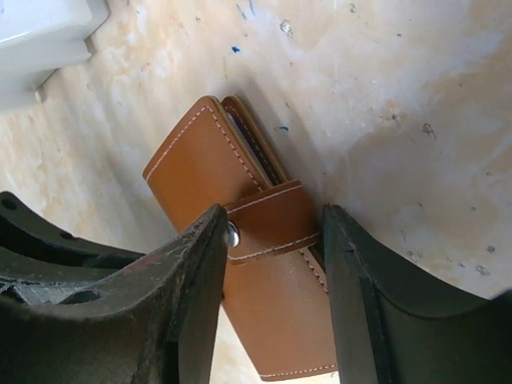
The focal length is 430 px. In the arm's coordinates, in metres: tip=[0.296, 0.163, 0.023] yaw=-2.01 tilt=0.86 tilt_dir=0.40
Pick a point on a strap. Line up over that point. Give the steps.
Strap: at (272, 217)
Spot straight below the gripper: (277, 212)
Offset right in the image ≈ -0.001 m
Offset up in the image ≈ -0.002 m
Image right, in the arm's axes = (cos(yaw), sin(yaw)) = (cos(-2.01), sin(-2.01)) = (-0.425, -0.905)
Image up, in the arm's axes = (-sin(yaw), cos(yaw)) = (0.905, -0.425)
Move = offset right × image right + offset up × image up = -0.001 × (-0.425, -0.905) + (-0.002) × (0.905, -0.425) = (-0.001, 0.002) m
Target = tip + move = (0.296, 0.163) + (-0.001, 0.002) = (0.295, 0.165) m
Distance to move = √((-0.001)² + 0.002²) = 0.002 m
Lined up before moving (within 0.02 m)? 0.002 < 0.02, so yes
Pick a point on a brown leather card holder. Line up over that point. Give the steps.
Brown leather card holder: at (212, 164)
Spot straight below the gripper: (277, 212)
Offset right in the image ≈ -0.030 m
Offset up in the image ≈ 0.010 m
Image right, in the arm's axes = (cos(yaw), sin(yaw)) = (cos(-2.01), sin(-2.01)) = (-0.425, -0.905)
Image up, in the arm's axes = (-sin(yaw), cos(yaw)) = (0.905, -0.425)
Move = offset right × image right + offset up × image up = -0.030 × (-0.425, -0.905) + 0.010 × (0.905, -0.425) = (0.022, 0.023) m
Target = tip + move = (0.296, 0.163) + (0.022, 0.023) = (0.318, 0.186) m
Distance to move = √(0.022² + 0.023²) = 0.032 m
Lined up before moving (within 0.02 m)? 0.032 ≥ 0.02, so no
